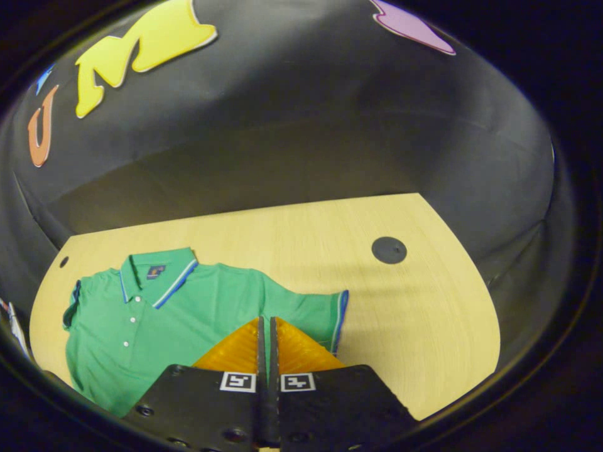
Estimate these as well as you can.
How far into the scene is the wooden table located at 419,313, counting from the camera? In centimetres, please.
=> Roughly 19.4 centimetres
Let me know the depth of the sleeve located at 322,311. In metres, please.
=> Roughly 0.216 metres
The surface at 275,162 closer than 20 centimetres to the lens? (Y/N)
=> N
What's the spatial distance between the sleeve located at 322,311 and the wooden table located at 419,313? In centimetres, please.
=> Roughly 12.6 centimetres
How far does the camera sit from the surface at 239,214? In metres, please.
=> Roughly 0.375 metres
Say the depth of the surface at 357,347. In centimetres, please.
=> Roughly 17.4 centimetres
